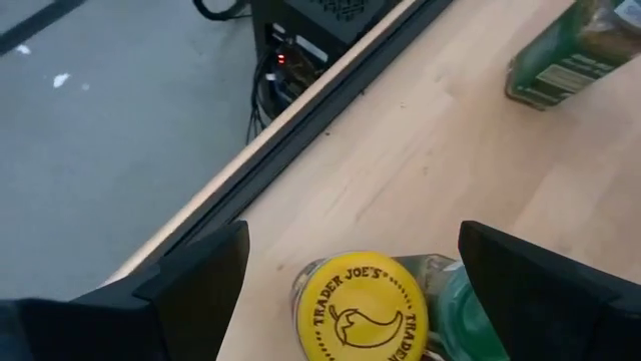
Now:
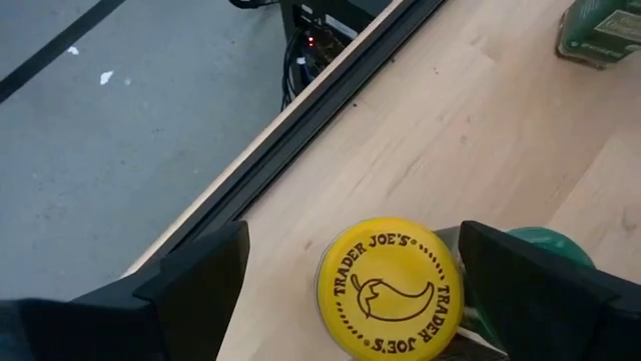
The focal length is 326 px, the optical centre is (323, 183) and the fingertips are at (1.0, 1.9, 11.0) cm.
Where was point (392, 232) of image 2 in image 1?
[365, 265]
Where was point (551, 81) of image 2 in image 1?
[501, 119]
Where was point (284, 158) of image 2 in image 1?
[268, 177]
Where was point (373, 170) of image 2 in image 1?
[344, 196]
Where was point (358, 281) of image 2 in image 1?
[335, 311]
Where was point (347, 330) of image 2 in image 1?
[325, 357]
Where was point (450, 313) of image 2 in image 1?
[416, 339]
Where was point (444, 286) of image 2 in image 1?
[411, 314]
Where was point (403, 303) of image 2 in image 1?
[375, 330]
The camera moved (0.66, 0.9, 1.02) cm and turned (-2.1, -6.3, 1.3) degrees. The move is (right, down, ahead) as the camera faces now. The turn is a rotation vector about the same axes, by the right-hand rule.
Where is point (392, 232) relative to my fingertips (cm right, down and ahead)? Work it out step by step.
Same point in image 1: (365, 265)
Lens distortion: small
Without the rotation = (365, 265) rotated by (2.1, 6.3, -1.3) degrees = (403, 253)
Parallax in y = 253 - 232 = 21 px
Pixels from centre = 253 - 183 = 70 px
Depth = (focal length * move down - pixels from centre * move ahead) / parallax = (326 * 0.9 - 70 * 1.02) / 21 = (293.4 - 71.4) / 21 = 222 / 21 = 10.6 cm
Right of the camera = (x - centre x) * depth / focal length = (392 - 323) * 10.6 / 326 = 2.2 cm
Down from the camera = (y - centre y) * depth / focal length = (232 - 183) * 10.6 / 326 = 1.6 cm
From the fingertips = (right, down, depth) - fingertips = (2.2, 1.6, 10.6) - (1.0, 1.9, 11.0) = (1.2, -0.3, -0.4) cm
Is that point where the fingertips would close? yes
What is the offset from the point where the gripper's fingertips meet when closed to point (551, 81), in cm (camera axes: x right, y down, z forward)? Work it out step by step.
Same point in image 1: (501, 119)
Lens distortion: small
Without the rotation = (501, 119) rotated by (2.1, 6.3, -1.3) degrees = (551, 97)
Parallax in y = 97 - 81 = 16 px
Pixels from centre = 97 - 183 = -86 px
Depth = (focal length * move down - pixels from centre * move ahead) / parallax = (326 * 0.9 - (-86) * 1.02) / 16 = (293.4 - (-87.72)) / 16 = 381.12 / 16 = 23.8 cm
Right of the camera ~ 16.9 cm
Down from the camera ~ -7.6 cm
From the fingertips = (right, down, depth) - fingertips = (16.9, -7.6, 23.8) - (1.0, 1.9, 11.0) = (15.9, -9.5, 12.8) cm
Is that point where the fingertips would close? no
